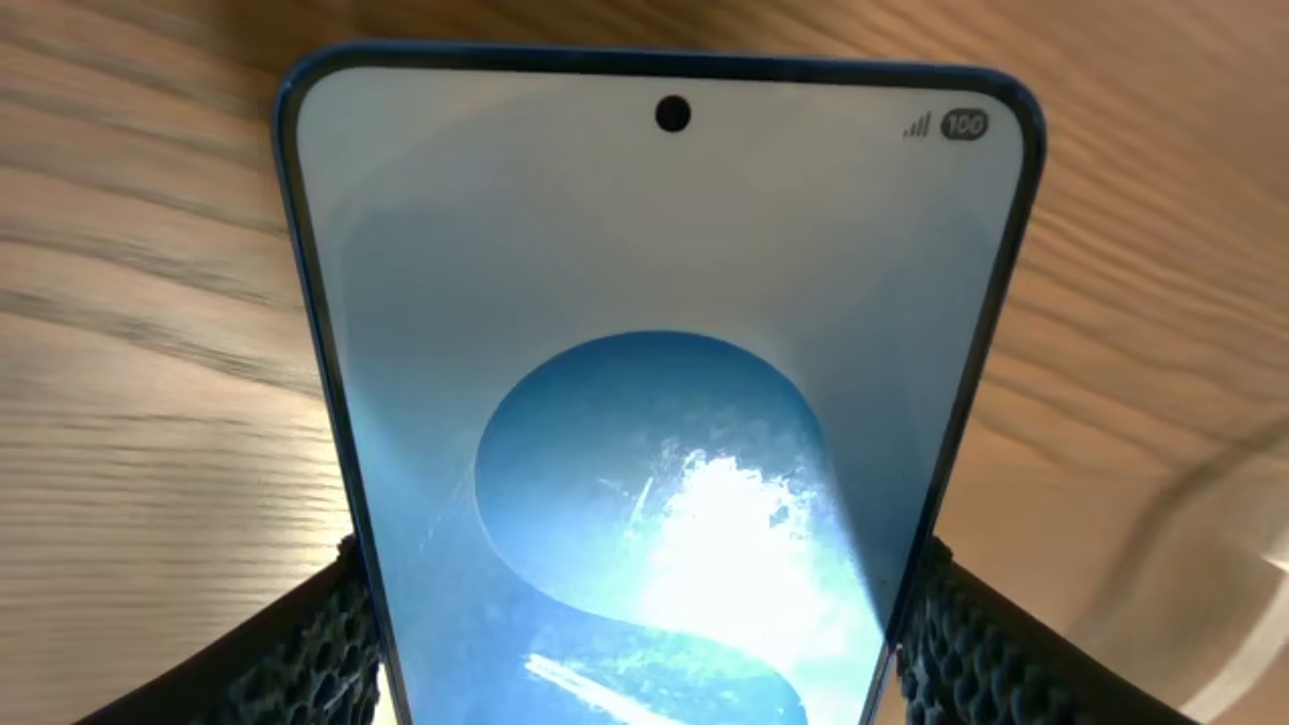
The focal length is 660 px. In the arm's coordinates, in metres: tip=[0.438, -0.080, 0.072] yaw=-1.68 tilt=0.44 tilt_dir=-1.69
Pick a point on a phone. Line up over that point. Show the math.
Phone: at (655, 254)
Spot straight below the gripper: (643, 594)
Error right in the image ≈ -0.001 m
Error up in the image ≈ 0.053 m
Image right, in the arm's axes = (cos(yaw), sin(yaw)) = (cos(-1.68), sin(-1.68)) = (-0.109, -0.994)
Image up, in the arm's axes = (-sin(yaw), cos(yaw)) = (0.994, -0.109)
Move = error right × image right + error up × image up = -0.001 × (-0.109, -0.994) + 0.053 × (0.994, -0.109) = (0.053, -0.005) m
Goal = tip + move = (0.438, -0.080) + (0.053, -0.005) = (0.491, -0.085) m
Distance to move = √(0.053² + (-0.005)²) = 0.053 m
Already lined up (within 0.02 m)? 0.053 ≥ 0.02, so no
